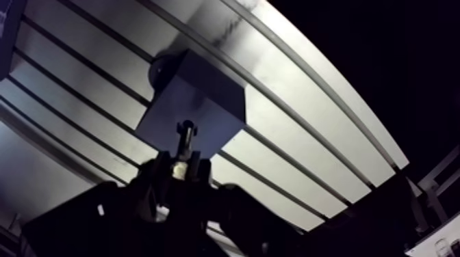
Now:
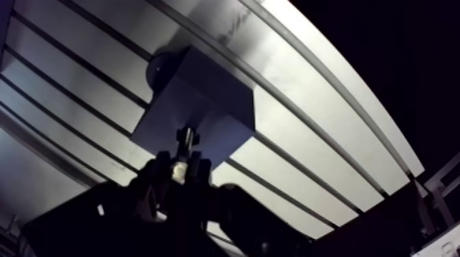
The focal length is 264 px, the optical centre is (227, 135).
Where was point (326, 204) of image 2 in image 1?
[315, 196]
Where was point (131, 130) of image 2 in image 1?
[133, 127]
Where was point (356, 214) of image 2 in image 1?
[345, 206]
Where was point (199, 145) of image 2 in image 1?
[196, 137]
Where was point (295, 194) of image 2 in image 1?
[286, 186]
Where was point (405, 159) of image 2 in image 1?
[390, 153]
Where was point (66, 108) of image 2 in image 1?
[72, 106]
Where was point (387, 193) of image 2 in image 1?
[374, 185]
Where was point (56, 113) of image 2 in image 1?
[62, 112]
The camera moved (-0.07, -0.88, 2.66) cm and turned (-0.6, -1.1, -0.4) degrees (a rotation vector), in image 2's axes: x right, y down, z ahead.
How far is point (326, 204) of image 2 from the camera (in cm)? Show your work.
Same point in image 1: (315, 196)
Lens distortion: too large to triangulate
Depth by eye ≈ 35.2 cm
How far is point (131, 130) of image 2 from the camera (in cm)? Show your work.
Same point in image 1: (133, 127)
Lens distortion: too large to triangulate
Depth by eye ≈ 29.2 cm
